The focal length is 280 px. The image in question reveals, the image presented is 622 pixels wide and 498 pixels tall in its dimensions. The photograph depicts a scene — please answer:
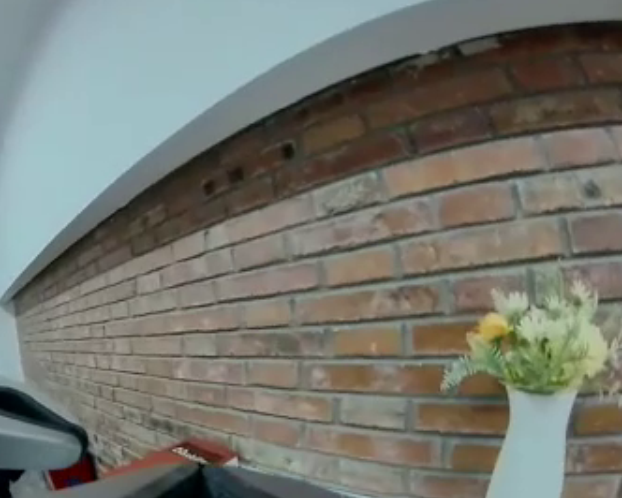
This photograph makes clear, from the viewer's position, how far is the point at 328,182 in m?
0.515

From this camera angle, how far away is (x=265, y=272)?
0.542 m

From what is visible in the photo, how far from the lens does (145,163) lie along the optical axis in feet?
1.763

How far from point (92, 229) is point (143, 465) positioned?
84.4 centimetres

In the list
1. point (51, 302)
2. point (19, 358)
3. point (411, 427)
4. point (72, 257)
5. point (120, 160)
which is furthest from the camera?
point (19, 358)

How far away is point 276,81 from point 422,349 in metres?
0.452

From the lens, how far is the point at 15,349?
4.598 ft

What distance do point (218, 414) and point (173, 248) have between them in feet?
1.396

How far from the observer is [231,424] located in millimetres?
525

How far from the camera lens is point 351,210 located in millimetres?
494

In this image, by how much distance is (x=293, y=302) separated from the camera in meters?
0.513

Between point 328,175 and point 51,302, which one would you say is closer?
point 328,175

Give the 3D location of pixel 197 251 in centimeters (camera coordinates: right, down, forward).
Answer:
(-25.2, -0.1, 61.8)

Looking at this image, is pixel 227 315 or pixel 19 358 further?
pixel 19 358

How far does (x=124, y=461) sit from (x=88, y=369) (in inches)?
16.06

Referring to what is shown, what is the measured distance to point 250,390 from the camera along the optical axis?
520 millimetres

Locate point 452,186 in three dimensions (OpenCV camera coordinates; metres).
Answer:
(0.208, -0.096, 0.441)

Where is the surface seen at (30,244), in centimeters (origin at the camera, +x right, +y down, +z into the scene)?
(-116.0, -10.4, 84.4)

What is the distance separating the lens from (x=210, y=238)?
606mm

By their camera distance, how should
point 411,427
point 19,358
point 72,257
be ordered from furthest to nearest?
point 19,358
point 72,257
point 411,427

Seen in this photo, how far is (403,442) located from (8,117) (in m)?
2.888

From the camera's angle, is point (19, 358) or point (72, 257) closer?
point (72, 257)

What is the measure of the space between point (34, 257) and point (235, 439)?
1.100m
